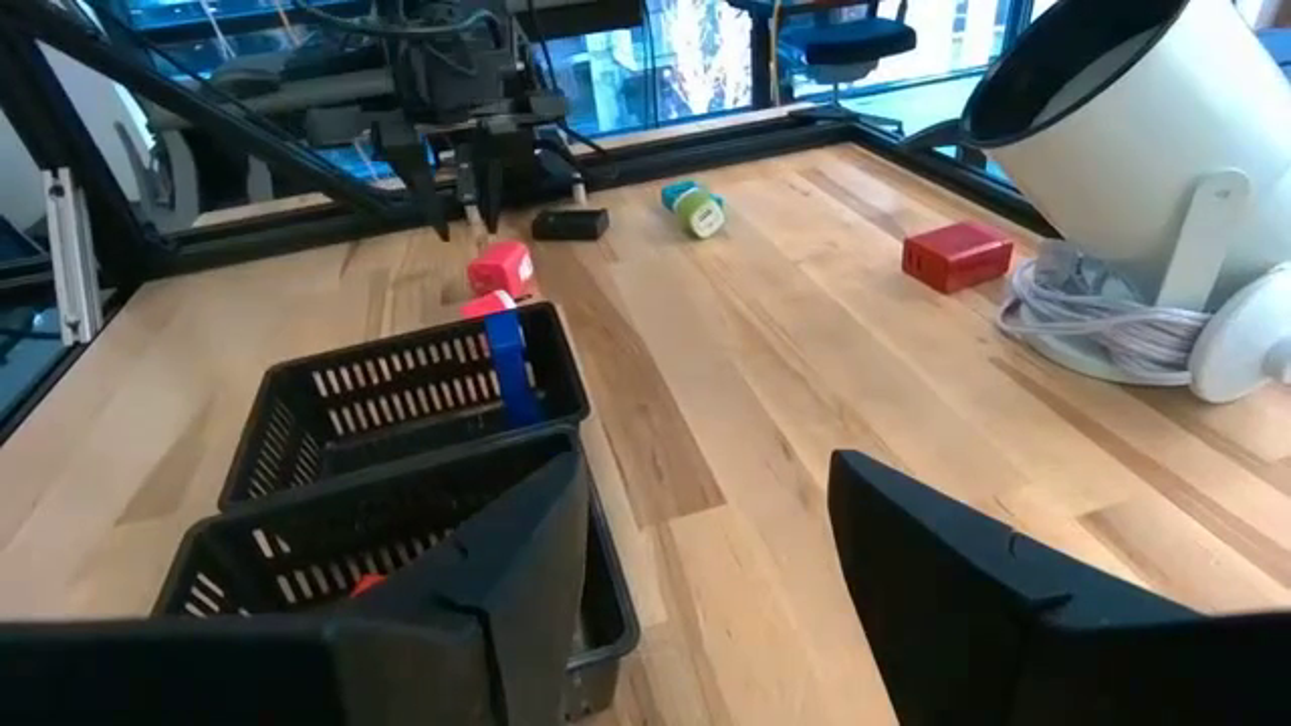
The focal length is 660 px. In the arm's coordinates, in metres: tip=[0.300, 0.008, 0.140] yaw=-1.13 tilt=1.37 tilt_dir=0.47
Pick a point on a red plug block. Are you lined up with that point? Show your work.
Red plug block: at (957, 255)
Going straight down, the gripper lands: below the picture
Gap right in the picture ≈ 0.168 m
Gap up in the picture ≈ 0.314 m
Picture right, in the arm's axes = (cos(yaw), sin(yaw)) = (cos(-1.13), sin(-1.13)) = (0.427, -0.904)
Picture up, in the arm's axes = (-sin(yaw), cos(yaw)) = (0.904, 0.427)
Move = gap right × picture right + gap up × picture up = 0.168 × (0.427, -0.904) + 0.314 × (0.904, 0.427) = (0.356, -0.018) m
New position = tip + move = (0.300, 0.008) + (0.356, -0.018) = (0.656, -0.010) m
Distance to move = √(0.356² + (-0.018)²) = 0.356 m
Lined up (within 0.02 m)? 0.356 ≥ 0.02, so no
